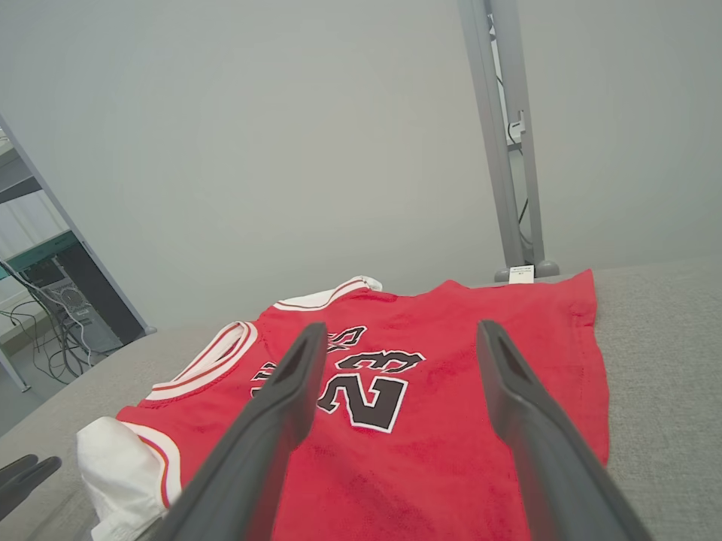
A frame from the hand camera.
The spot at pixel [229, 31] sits 25.0 inches from the camera.
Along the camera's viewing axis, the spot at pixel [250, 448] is 2.6 inches out.
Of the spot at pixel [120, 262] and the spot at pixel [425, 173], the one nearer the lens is the spot at pixel [425, 173].
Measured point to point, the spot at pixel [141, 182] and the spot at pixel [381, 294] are 25.8 inches apart.
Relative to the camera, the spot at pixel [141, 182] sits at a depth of 32.7 inches.
